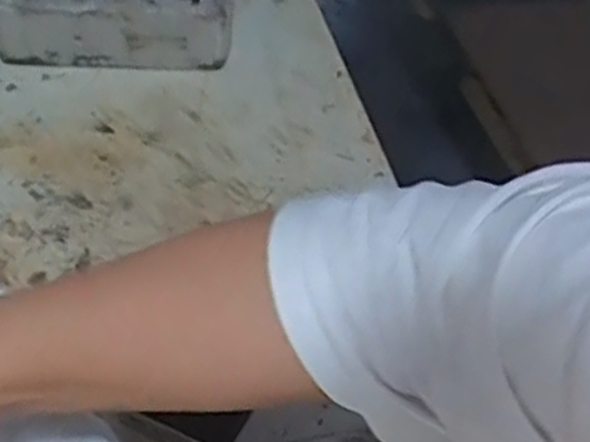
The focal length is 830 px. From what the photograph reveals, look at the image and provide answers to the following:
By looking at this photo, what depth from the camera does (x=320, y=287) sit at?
0.289 metres

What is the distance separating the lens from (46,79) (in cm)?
75.8

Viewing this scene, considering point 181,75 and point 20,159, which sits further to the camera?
point 181,75

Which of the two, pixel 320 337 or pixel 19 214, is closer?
pixel 320 337

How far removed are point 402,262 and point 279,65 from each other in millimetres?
507

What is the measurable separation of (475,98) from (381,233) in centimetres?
184.0

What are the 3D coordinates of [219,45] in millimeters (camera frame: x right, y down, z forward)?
(-67, -157, 748)

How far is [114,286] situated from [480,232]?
13.4 cm

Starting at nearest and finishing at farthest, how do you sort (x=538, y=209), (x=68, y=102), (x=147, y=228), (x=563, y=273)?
(x=563, y=273)
(x=538, y=209)
(x=147, y=228)
(x=68, y=102)

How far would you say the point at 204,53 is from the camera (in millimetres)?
747

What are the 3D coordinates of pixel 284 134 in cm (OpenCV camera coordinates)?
(-0.9, -7.3, 70.5)

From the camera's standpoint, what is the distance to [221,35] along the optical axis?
29.35 inches

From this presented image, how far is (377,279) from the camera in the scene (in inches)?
11.12

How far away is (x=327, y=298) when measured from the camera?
0.288m

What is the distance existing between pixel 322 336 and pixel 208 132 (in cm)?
43.5

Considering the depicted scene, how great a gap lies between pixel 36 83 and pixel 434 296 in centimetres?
57.6

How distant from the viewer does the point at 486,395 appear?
10.32 inches

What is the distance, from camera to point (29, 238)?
2.015 ft

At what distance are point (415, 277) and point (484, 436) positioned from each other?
0.057 meters

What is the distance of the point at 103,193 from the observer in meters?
0.646

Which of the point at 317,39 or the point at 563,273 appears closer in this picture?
the point at 563,273

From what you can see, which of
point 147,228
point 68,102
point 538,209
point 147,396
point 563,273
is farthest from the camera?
point 68,102

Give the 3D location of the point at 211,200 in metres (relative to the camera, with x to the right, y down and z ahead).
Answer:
(-0.065, -0.015, 0.640)
